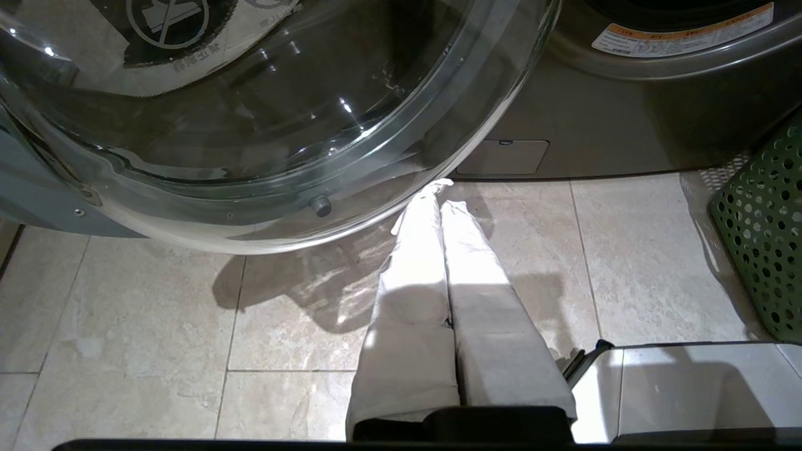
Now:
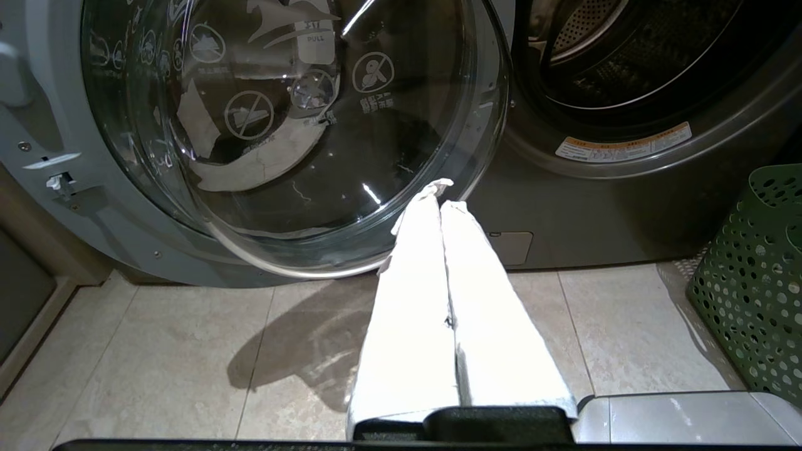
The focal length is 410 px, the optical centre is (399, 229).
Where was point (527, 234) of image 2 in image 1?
[542, 142]
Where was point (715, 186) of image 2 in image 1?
[778, 87]
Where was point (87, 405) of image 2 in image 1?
[70, 325]
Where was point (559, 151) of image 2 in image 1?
[596, 43]
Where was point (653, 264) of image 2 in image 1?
[676, 173]
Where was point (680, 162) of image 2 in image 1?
[747, 58]
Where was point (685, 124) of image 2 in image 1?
[769, 6]
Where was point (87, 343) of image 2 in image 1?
[58, 260]
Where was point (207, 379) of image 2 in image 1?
[192, 298]
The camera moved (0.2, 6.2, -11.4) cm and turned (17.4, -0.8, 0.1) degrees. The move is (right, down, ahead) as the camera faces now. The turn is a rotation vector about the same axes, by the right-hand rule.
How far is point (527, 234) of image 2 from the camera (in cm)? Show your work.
Same point in image 1: (542, 142)
Lens distortion: small
Without the rotation = (542, 142) rotated by (-17.4, 0.8, -0.1) degrees = (546, 268)
Disparity in y = 268 - 234 = 34 px
Pixels from centre = 268 - 229 = 39 px
Depth = (focal length * move down - pixels from centre * move ahead) / disparity = (410 * 6.2 - 39 * (-11.4)) / 34 = (2542 - (-444.6)) / 34 = 2986.6 / 34 = 87.8 cm
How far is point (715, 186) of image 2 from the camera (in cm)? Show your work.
Same point in image 1: (778, 87)
Lens distortion: small
Without the rotation = (778, 87) rotated by (-17.4, 0.8, -0.1) degrees = (767, 215)
Disparity in x = 767 - 715 = 52 px
Pixels from centre = 767 - 399 = 368 px
Depth = (focal length * move right - pixels from centre * move ahead) / disparity = (410 * 0.2 - 368 * (-11.4)) / 52 = (82 - (-4195.2)) / 52 = 4277.2 / 52 = 82.3 cm
